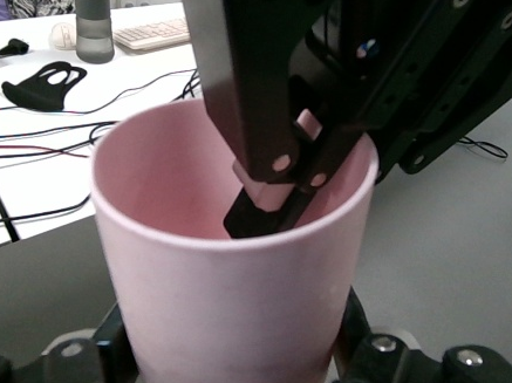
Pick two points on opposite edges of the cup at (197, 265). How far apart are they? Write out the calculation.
Actual span ≈ 5.9 cm
Edge pixels: (101, 245), (345, 298)
Span in pixels = sqrt((345 - 101)^2 + (298 - 245)^2) = 250 px
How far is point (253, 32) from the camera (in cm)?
8.3
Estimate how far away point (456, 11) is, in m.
0.098
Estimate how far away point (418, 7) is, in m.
0.095
